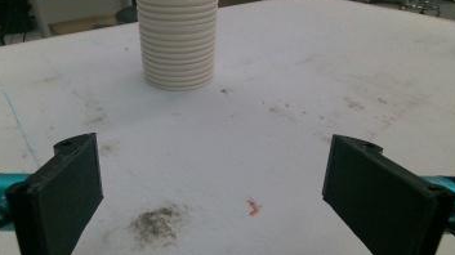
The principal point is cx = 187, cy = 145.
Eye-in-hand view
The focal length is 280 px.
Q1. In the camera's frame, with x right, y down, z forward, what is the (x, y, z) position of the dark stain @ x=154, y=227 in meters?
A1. (-0.018, 0.043, 0.149)

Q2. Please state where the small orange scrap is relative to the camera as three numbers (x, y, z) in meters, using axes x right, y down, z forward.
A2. (0.038, 0.034, 0.162)

